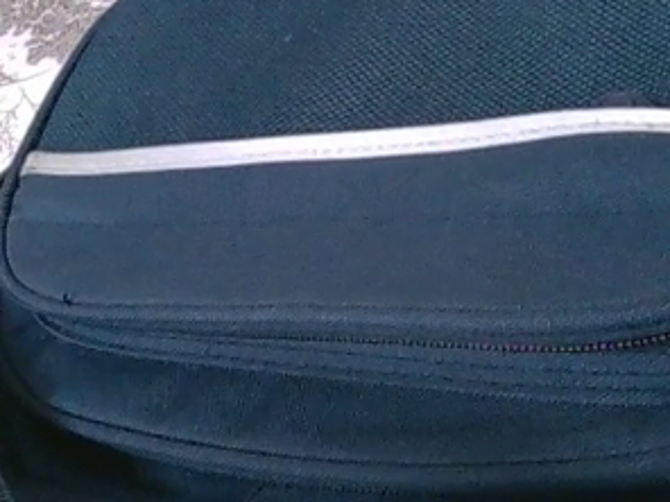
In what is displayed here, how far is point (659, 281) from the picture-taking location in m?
0.19

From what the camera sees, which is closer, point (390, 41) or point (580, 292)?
point (580, 292)

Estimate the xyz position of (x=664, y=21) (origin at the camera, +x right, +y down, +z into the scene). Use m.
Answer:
(0.087, -0.061, 0.244)

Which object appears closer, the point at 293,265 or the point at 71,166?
the point at 293,265

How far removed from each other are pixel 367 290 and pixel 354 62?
0.09 meters

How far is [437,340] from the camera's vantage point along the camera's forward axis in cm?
20.4

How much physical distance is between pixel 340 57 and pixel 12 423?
0.14 metres

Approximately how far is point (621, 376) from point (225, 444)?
9.4 centimetres

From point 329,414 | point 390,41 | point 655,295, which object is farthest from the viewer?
point 390,41

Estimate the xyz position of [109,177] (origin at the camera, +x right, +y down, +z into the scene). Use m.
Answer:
(-0.070, -0.023, 0.270)

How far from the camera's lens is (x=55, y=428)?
23.8cm

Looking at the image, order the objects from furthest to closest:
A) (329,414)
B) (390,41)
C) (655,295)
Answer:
(390,41), (329,414), (655,295)

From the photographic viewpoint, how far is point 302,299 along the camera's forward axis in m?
0.21

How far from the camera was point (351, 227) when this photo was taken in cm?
22.3

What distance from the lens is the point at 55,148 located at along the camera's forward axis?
0.29 meters

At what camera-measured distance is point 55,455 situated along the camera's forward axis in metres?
0.24

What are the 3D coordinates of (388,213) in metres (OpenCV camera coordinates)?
(0.013, -0.009, 0.222)

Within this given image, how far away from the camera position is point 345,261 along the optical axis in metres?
0.22

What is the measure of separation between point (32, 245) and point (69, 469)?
70 mm

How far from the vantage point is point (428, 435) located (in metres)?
0.20

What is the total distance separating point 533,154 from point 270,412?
3.51 inches

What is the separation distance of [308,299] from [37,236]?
0.331 ft
